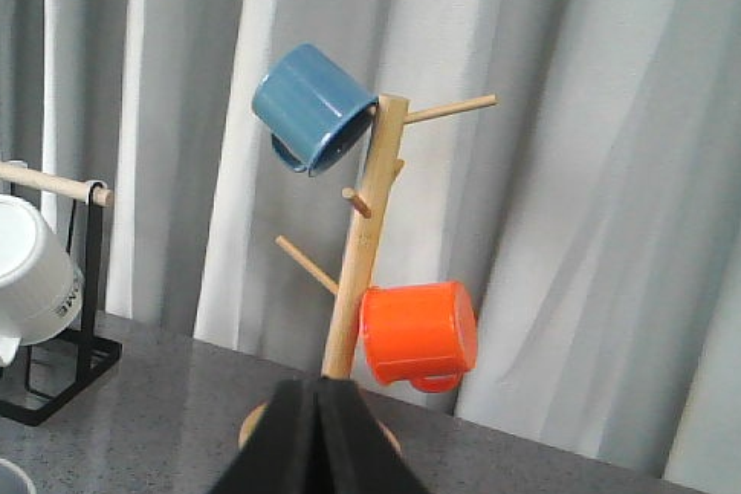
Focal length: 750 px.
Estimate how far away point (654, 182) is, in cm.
59.6
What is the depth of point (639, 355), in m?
0.65
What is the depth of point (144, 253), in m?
0.76
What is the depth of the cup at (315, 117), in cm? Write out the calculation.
Physical size ≈ 7.9 cm
Opposite edges: (264, 76), (350, 146)
Size in pixels = √((350 − 264)² + (146 − 76)²) = 111 px
Depth = focal length × physical size / size in pixels = 750 × 7.9 / 111 = 53.4 cm
